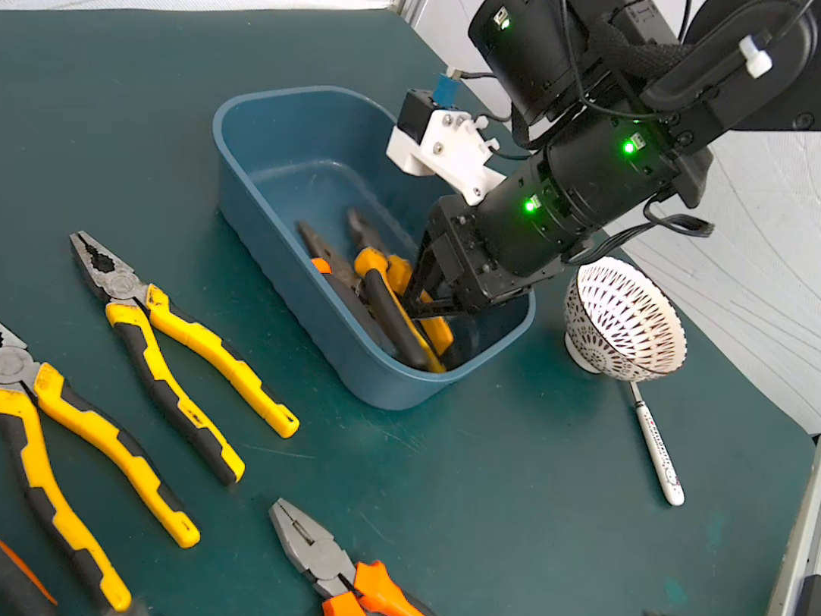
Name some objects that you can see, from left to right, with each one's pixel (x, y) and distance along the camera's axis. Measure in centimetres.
1. yellow and black pliers: [133, 306]; 30.2 cm
2. blue plastic bin: [311, 155]; 43.4 cm

